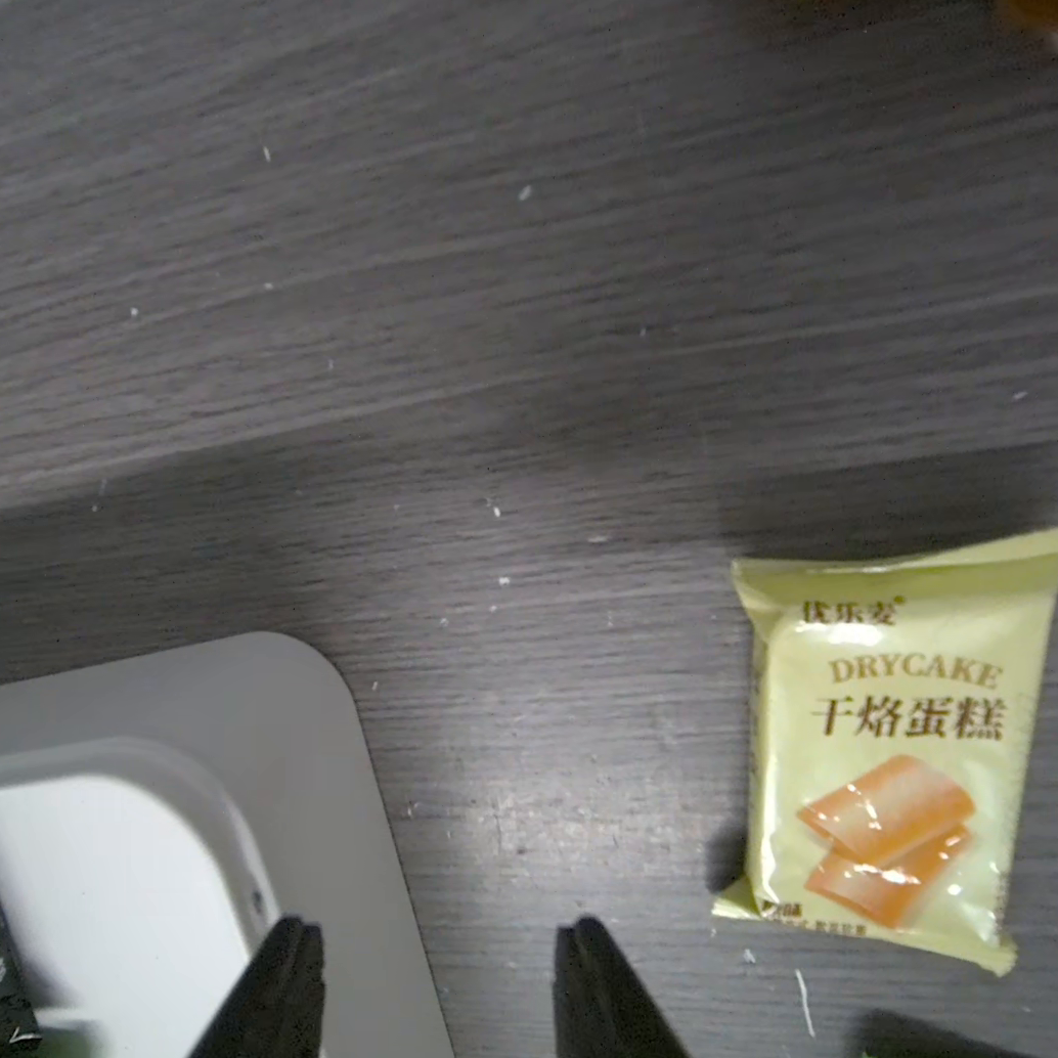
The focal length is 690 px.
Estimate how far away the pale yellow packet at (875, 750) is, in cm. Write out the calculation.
Actual size: about 7.0 cm
Opposite edges: (843, 934), (910, 559)
Size in pixels = sqrt((910 - 843)^2 + (934 - 559)^2) = 381 px
Distance from the camera = focal length * actual size / size in pixels = 690 * 7.0 / 381 = 12.7 cm
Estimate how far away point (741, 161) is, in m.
0.12
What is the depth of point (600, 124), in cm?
12.7
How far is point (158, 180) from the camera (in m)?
0.15
